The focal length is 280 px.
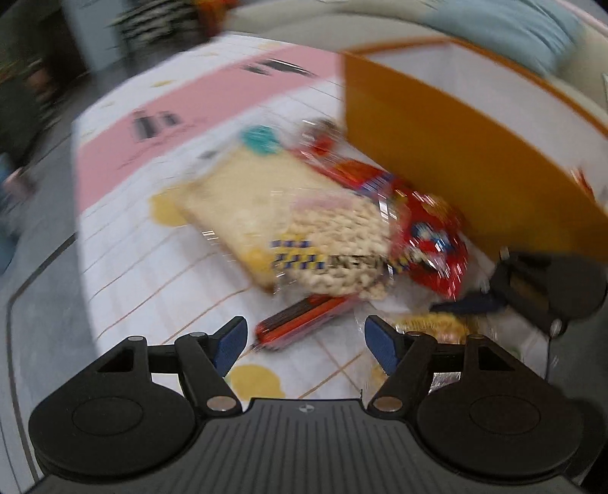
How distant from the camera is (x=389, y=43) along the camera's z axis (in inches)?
9.74

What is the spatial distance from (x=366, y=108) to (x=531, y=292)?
0.717ft

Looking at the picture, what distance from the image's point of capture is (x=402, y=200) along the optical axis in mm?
229

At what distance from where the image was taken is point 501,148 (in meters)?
0.147

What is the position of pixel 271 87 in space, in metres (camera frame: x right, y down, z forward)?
(-0.059, -0.293, 0.434)

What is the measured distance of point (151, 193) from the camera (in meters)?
0.311

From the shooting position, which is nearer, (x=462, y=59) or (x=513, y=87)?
(x=513, y=87)

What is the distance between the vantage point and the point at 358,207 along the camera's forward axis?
0.194 m

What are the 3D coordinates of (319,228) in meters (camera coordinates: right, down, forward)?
(0.009, -0.018, 0.190)

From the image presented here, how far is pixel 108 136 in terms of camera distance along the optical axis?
17.89 inches

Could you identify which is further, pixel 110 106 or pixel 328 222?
pixel 110 106

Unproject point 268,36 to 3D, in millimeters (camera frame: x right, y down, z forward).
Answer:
(-116, -691, 699)

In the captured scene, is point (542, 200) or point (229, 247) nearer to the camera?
point (542, 200)

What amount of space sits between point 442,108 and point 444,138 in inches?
1.01

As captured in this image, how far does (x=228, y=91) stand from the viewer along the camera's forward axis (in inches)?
17.76

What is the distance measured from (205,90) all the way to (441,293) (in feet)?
1.795

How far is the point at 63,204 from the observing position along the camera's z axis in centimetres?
104.0

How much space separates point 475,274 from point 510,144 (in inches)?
4.49

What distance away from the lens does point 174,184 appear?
0.312 metres

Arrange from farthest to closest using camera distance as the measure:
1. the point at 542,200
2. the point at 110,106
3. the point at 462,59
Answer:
the point at 110,106, the point at 462,59, the point at 542,200

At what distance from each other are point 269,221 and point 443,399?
0.168 metres

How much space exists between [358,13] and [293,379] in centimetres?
116.7

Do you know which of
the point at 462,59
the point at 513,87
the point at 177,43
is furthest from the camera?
the point at 177,43
